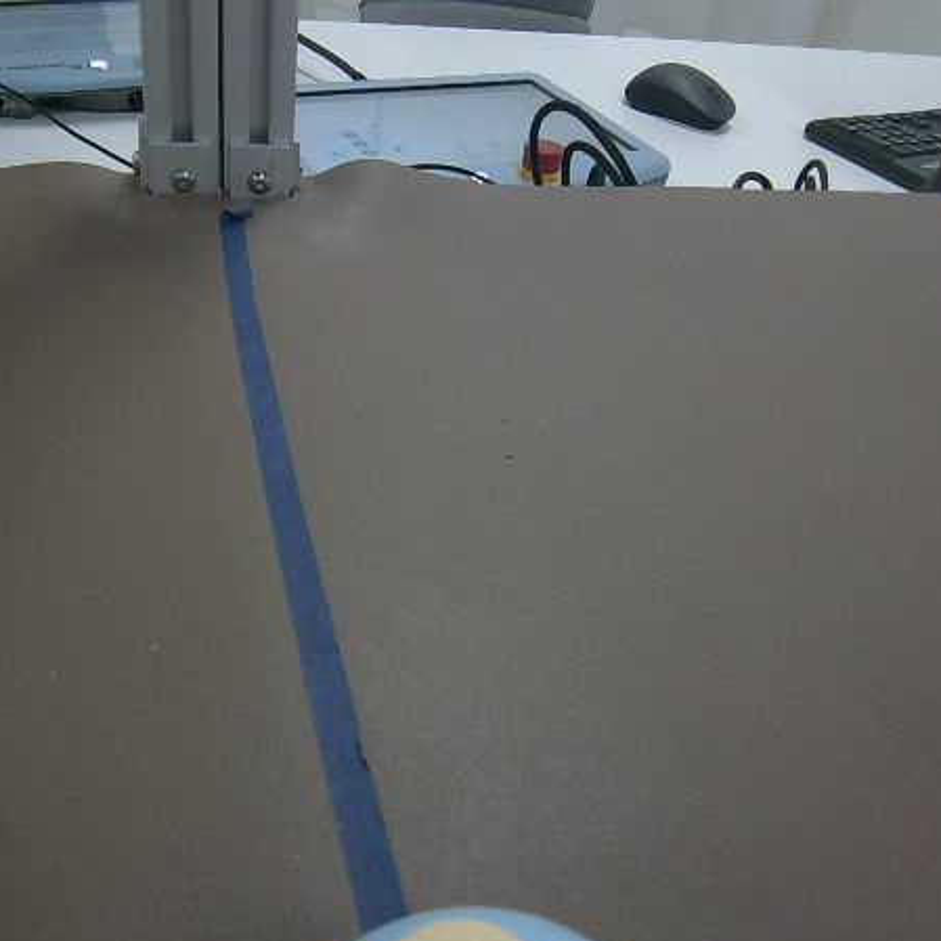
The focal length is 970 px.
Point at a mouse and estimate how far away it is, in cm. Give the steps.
Pixel: (677, 93)
Edges: (633, 78), (735, 110)
Size in pixels = sqrt((735 - 633)^2 + (110 - 78)^2) = 107 px
True size: about 9.7 cm
Distance = focal length * true size / size in pixels = 970 * 9.7 / 107 = 87.9 cm
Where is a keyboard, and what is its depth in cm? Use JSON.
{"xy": [906, 145], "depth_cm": 86.0}
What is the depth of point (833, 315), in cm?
41.5
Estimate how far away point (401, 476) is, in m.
0.301
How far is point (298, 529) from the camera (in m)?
0.277
